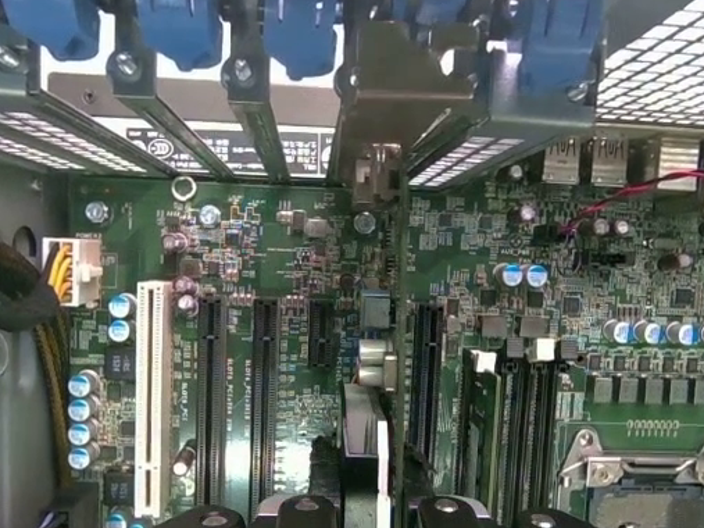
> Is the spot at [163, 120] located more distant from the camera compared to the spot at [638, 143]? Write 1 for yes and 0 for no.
0
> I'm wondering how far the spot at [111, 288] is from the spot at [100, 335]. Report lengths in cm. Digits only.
1.8
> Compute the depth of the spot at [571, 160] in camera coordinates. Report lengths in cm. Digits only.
19.8
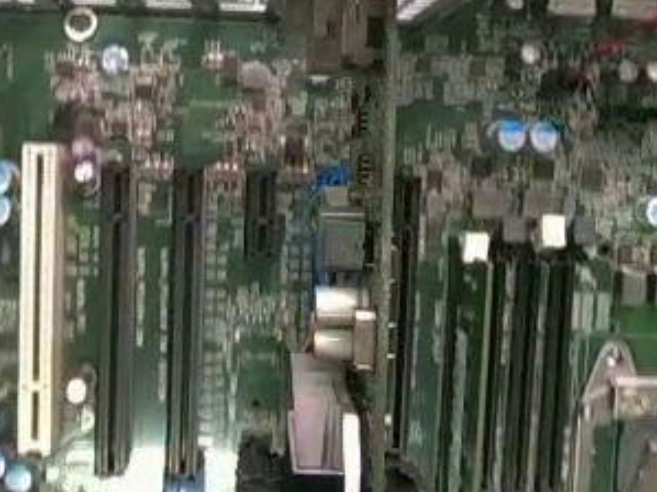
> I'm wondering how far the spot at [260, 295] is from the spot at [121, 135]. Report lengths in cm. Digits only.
6.1
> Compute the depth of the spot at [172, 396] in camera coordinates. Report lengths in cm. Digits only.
25.0
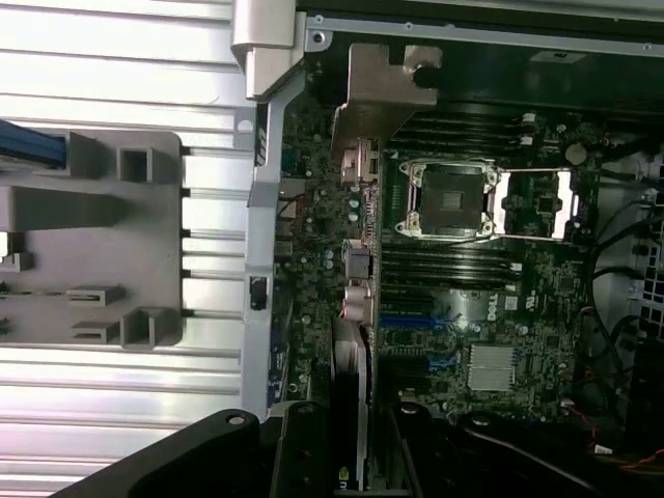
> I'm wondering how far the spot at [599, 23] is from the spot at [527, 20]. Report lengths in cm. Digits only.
4.0
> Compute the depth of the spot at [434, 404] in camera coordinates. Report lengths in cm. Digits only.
40.2
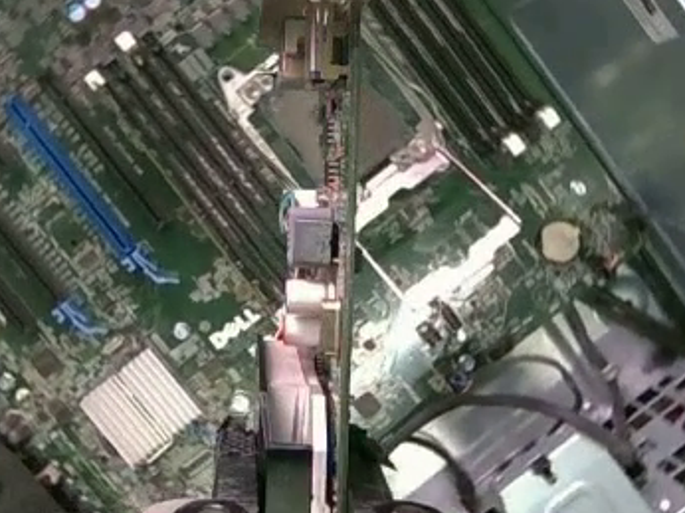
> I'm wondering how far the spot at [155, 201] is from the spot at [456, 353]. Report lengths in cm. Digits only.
16.5
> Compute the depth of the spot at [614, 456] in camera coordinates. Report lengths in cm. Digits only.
32.8
